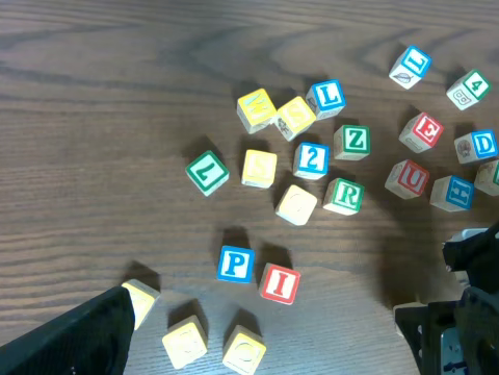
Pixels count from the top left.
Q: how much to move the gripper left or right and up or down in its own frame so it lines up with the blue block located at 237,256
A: The in-plane displacement from the gripper axis to the blue block located at 237,256 amounts to 1.9 inches to the left and 4.8 inches down.
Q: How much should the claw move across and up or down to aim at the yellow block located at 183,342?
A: Move 3.7 inches to the left and 6.9 inches down to align with the yellow block located at 183,342.
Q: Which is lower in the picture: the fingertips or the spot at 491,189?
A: In the picture, the fingertips appear lower than the spot at 491,189.
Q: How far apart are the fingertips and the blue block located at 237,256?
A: Distance is 8.8 inches.
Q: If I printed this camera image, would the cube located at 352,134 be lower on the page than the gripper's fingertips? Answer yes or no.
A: No.
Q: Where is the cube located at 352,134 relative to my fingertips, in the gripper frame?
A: In the end effector's own frame, reaching the cube located at 352,134 takes a move of 2.5 inches to the right, 1.3 inches down and 10.6 inches forward.
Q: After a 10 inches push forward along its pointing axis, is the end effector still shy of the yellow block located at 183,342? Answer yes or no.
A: no
